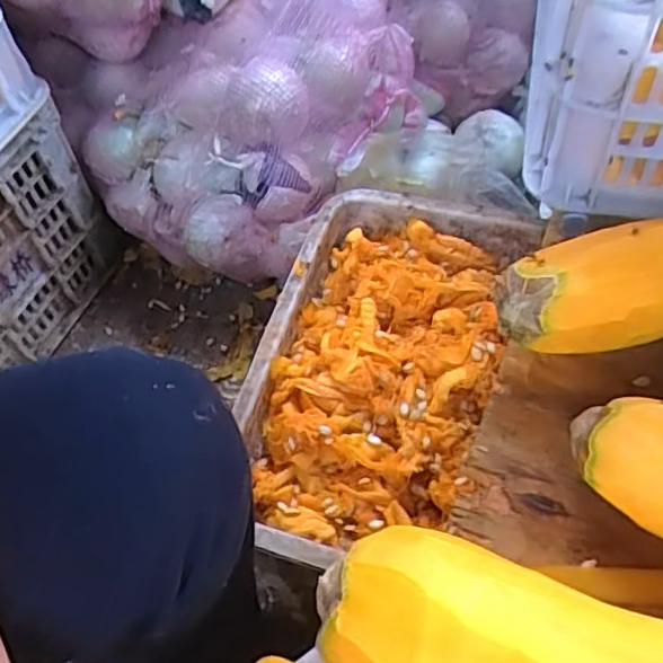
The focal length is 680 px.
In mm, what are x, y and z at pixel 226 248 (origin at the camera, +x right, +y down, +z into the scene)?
(-134, -105, 868)

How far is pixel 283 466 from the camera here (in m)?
0.581

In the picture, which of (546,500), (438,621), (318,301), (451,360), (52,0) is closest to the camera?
(438,621)

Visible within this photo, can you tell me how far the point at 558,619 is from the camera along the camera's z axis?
12.45 inches

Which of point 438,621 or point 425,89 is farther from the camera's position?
point 425,89

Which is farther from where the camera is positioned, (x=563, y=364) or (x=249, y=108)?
(x=249, y=108)

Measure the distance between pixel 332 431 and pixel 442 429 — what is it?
89 mm

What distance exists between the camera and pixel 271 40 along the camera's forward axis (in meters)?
0.920

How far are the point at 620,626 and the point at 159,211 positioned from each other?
0.765 m

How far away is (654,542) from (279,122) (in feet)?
2.123

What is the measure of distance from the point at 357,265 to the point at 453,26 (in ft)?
2.534

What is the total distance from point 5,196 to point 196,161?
0.750ft

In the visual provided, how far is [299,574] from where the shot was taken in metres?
0.575

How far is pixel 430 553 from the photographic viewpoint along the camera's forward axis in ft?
1.145

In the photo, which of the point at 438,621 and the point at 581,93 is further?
the point at 581,93

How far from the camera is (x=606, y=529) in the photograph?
41.3cm

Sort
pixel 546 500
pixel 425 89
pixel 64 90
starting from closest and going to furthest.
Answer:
pixel 546 500 < pixel 64 90 < pixel 425 89

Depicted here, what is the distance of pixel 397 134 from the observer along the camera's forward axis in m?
0.943

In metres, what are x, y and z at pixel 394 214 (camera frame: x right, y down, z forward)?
(0.065, -0.121, 0.706)

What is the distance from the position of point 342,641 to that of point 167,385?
0.158 metres

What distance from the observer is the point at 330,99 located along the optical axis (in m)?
0.918

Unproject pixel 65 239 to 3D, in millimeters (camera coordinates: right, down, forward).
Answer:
(-355, -123, 914)

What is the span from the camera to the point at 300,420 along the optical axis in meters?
0.570
